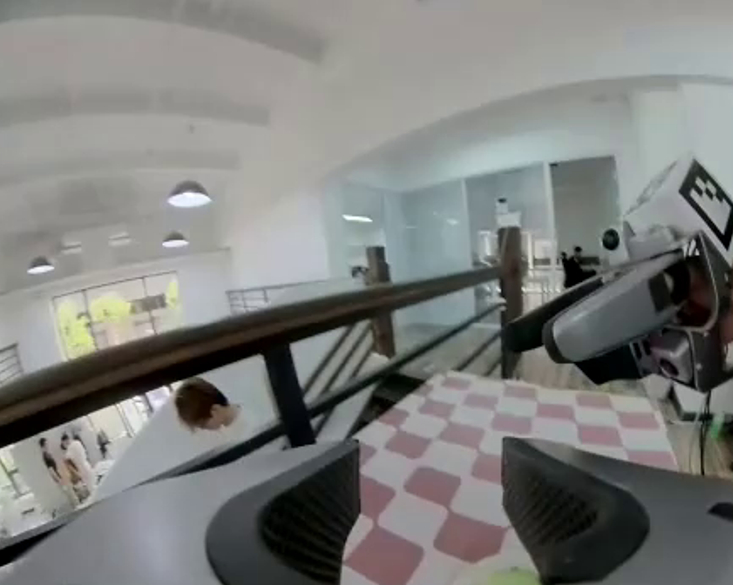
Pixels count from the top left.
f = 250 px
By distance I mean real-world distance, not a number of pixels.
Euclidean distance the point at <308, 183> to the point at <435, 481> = 3529 mm
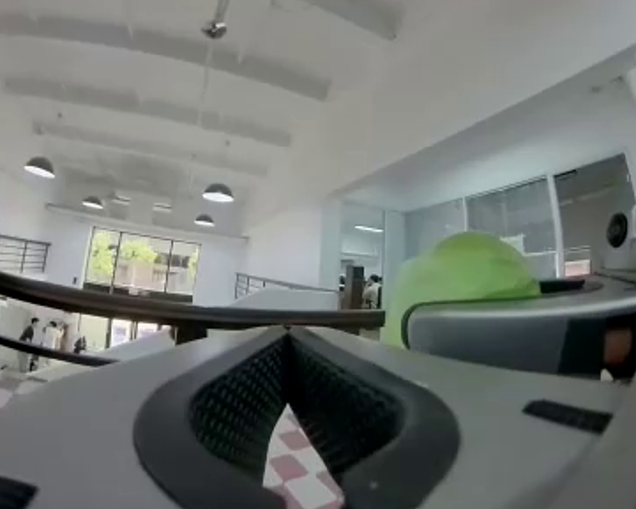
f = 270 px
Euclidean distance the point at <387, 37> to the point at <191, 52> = 2415 mm
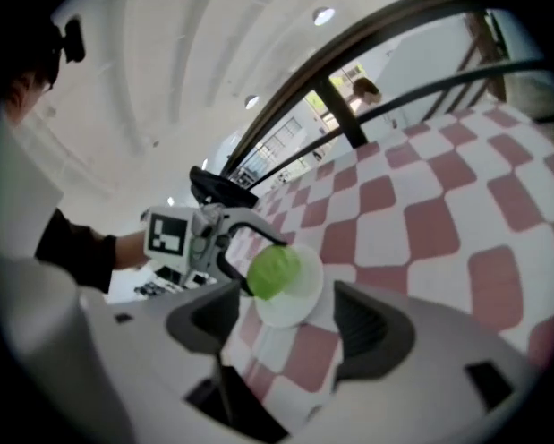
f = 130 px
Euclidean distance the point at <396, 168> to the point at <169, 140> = 5047 mm
